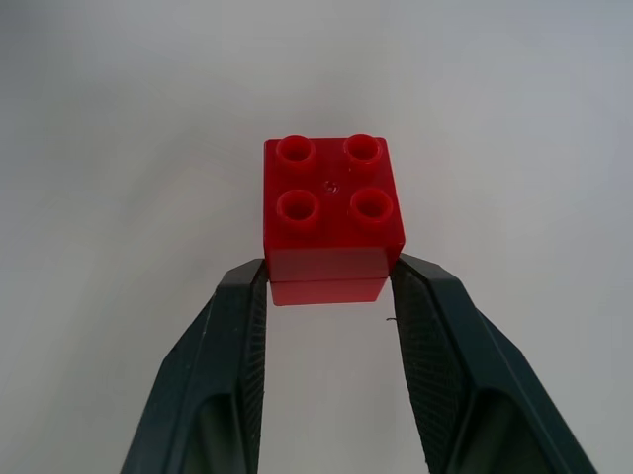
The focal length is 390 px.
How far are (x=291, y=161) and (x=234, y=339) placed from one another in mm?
42

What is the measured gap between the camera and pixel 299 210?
8.7 centimetres

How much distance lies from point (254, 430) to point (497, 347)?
43 millimetres

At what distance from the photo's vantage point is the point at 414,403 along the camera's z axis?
3.07 inches

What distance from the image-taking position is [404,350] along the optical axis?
86mm

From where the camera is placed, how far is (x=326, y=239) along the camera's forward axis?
85mm

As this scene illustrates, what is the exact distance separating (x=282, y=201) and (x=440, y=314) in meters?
0.04

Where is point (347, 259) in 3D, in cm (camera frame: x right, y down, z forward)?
(0.8, 0.6, 8.9)

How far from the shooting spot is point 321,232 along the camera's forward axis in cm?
8.6

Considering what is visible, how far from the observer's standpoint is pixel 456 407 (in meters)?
0.06

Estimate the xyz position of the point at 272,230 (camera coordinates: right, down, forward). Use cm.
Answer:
(-0.9, -0.1, 8.5)

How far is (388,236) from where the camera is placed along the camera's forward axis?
0.09 meters

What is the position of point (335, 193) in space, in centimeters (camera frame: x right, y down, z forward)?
(0.5, -0.9, 9.0)

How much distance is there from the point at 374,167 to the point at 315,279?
0.03 m

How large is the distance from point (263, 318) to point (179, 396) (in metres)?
0.03

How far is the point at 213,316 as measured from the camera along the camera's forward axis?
0.07 meters

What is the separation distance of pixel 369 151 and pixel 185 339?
58mm

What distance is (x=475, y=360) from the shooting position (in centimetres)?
5.9
